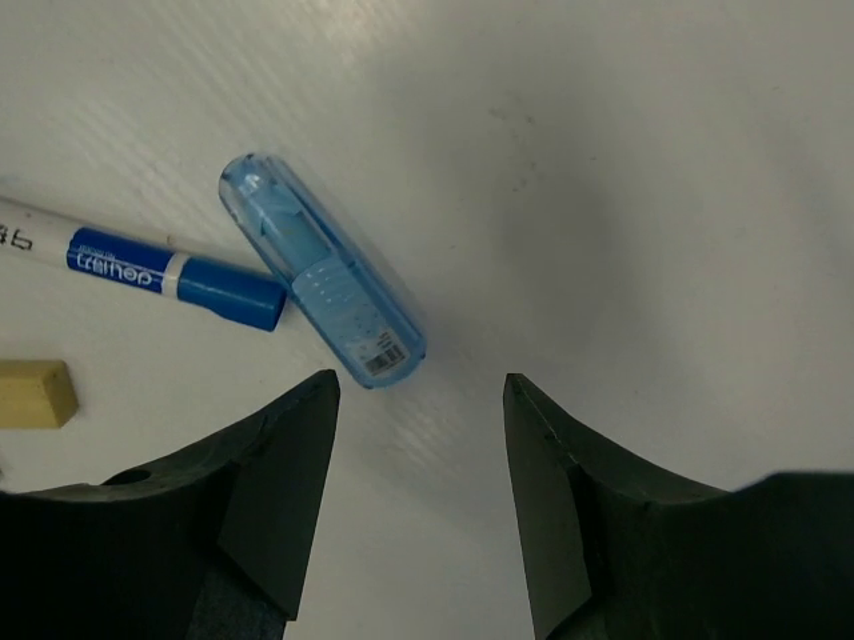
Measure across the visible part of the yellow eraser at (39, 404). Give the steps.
Real size ≈ 2.3 cm
Edges: (39, 362), (39, 427)
Size in the image = 427 - 362 = 65 px
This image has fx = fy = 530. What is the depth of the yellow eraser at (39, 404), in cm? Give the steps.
Distance = focal length × real size / size in the image = 530 × 2.3 / 65 = 18.8 cm
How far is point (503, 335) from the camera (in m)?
0.185
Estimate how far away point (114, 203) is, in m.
0.161
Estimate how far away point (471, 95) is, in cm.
15.1
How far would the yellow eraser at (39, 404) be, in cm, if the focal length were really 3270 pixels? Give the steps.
Distance = focal length × real size / size in the image = 3270 × 2.3 / 65 = 115.7 cm
